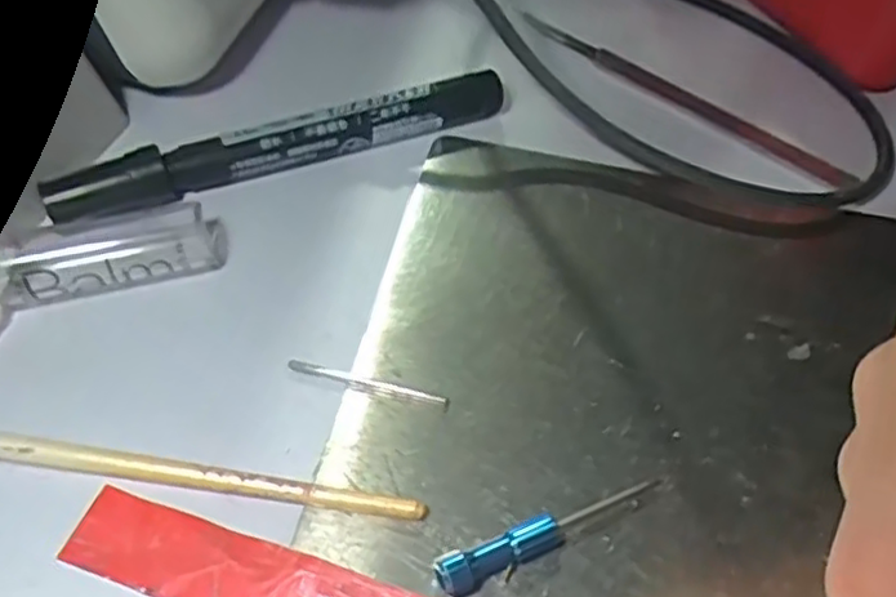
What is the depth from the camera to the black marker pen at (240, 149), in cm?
25.9
